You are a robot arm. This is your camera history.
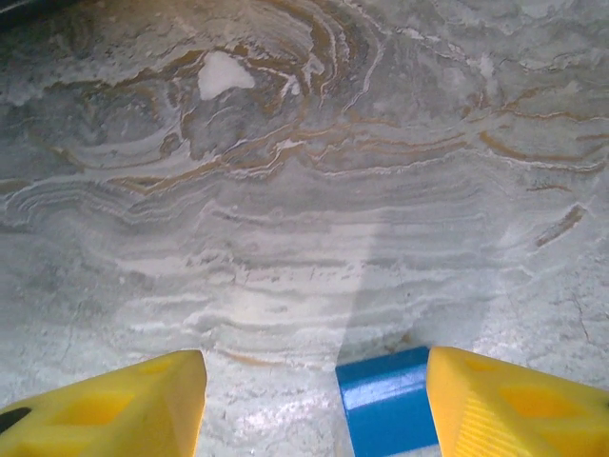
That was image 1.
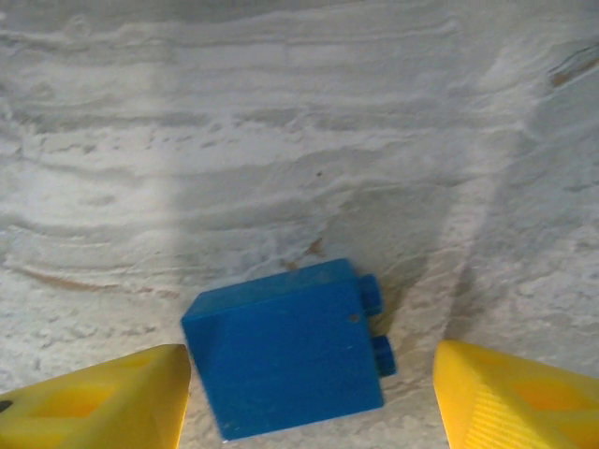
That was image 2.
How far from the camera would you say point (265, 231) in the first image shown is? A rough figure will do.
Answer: approximately 6 inches
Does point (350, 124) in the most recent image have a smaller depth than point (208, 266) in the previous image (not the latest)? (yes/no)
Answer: yes
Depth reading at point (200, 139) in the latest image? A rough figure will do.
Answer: approximately 3 inches
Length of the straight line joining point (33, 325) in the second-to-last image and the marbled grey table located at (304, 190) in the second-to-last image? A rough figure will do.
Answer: approximately 5 inches
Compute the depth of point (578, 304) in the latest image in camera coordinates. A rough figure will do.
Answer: approximately 4 inches
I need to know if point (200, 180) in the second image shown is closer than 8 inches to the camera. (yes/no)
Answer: yes
